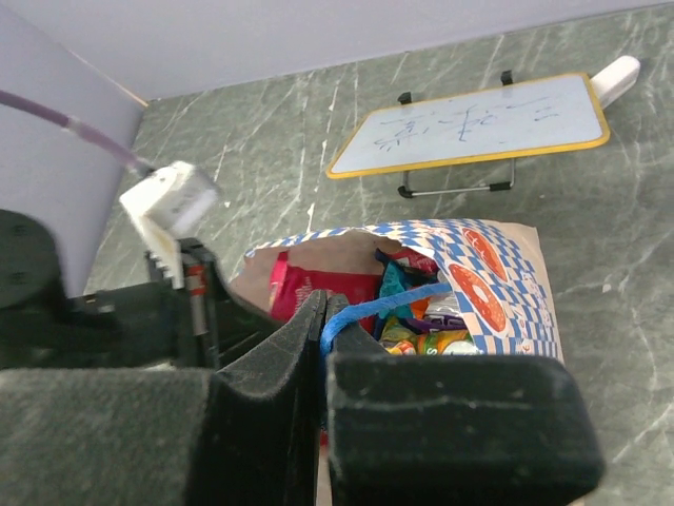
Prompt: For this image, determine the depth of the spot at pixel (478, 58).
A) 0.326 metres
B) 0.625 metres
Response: B

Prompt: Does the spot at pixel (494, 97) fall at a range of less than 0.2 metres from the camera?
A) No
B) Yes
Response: A

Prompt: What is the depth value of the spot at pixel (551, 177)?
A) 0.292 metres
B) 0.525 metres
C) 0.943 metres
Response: B

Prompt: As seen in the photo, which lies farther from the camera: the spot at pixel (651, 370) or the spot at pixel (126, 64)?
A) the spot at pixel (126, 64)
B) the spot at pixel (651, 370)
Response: A

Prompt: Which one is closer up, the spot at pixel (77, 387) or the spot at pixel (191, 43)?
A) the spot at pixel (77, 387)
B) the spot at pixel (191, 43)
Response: A

